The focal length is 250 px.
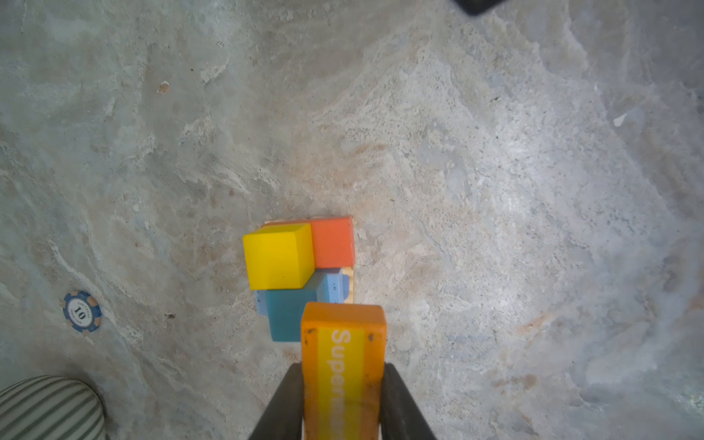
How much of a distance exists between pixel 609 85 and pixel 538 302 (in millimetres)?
131

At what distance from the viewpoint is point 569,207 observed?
0.160 metres

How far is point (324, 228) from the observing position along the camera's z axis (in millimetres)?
156

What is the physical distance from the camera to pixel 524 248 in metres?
0.168

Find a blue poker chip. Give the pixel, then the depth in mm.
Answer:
[81,311], 237 mm

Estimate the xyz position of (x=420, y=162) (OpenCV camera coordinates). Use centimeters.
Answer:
(5.4, -4.5, 16.9)

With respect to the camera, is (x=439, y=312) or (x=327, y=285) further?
(x=439, y=312)

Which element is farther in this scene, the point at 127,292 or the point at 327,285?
the point at 127,292

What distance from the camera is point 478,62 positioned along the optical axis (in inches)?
6.03

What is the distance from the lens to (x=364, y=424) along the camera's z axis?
85 mm

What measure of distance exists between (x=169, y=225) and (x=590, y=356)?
0.335 meters

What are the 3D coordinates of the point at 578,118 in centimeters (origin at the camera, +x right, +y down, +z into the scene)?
(14.5, -6.6, 15.0)

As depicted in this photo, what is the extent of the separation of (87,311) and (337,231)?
264mm

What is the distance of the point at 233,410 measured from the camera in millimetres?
231

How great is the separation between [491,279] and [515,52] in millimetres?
136

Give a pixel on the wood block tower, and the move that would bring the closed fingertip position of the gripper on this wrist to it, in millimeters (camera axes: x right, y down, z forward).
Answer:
[301,259], offset (-21, -38, 42)

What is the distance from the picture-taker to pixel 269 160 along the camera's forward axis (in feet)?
0.604

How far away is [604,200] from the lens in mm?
156

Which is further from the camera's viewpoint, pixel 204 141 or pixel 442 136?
pixel 204 141
